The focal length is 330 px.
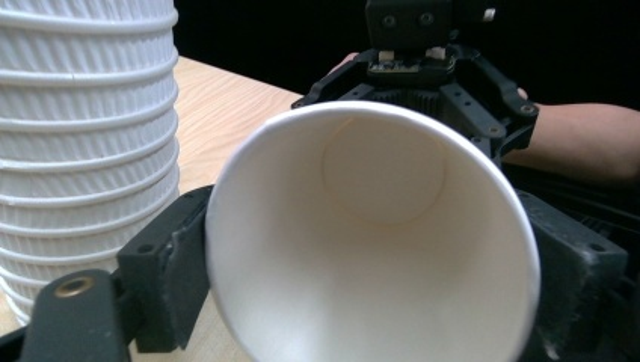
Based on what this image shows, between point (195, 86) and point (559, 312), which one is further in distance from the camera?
point (195, 86)

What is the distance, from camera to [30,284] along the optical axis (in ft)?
0.438

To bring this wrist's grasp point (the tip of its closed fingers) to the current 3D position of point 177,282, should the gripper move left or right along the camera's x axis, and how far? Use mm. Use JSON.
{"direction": "left", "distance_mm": 38}

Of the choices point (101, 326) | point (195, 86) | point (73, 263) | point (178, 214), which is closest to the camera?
point (101, 326)

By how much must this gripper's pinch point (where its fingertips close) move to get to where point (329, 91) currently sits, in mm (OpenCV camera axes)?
(-4, -61, 80)

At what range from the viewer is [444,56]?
7.22 inches

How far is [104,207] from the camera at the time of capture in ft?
0.412

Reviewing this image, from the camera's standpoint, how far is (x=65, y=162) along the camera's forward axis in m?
0.109

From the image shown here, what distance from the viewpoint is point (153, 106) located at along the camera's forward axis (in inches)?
4.83

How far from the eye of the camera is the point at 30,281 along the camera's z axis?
13.3cm

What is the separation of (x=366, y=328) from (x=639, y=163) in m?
0.363

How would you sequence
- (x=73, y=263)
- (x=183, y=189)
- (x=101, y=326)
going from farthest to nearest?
(x=183, y=189), (x=73, y=263), (x=101, y=326)

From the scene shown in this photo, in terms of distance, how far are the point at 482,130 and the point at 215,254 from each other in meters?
0.126

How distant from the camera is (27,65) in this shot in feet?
0.300

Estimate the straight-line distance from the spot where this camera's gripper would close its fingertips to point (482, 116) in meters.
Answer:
0.087

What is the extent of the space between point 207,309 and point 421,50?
195 mm

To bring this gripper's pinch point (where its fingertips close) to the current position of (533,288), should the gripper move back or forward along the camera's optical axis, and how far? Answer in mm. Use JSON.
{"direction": "back", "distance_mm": 52}

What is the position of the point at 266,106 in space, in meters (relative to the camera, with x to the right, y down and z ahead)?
(-0.077, -0.108, 0.471)

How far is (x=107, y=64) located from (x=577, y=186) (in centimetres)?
39.4

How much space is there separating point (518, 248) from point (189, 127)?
1.204 feet

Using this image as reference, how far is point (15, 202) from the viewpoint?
11.0 cm

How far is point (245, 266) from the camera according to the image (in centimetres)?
8.4

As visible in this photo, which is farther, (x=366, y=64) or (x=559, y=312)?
(x=366, y=64)

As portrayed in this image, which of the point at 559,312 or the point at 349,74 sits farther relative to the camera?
the point at 349,74

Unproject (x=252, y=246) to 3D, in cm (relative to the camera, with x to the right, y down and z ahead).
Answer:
(-1.8, 1.7, 8.7)

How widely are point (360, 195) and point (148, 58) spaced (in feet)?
0.299

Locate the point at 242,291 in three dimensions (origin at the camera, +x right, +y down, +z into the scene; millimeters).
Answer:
(-20, 28, 82)
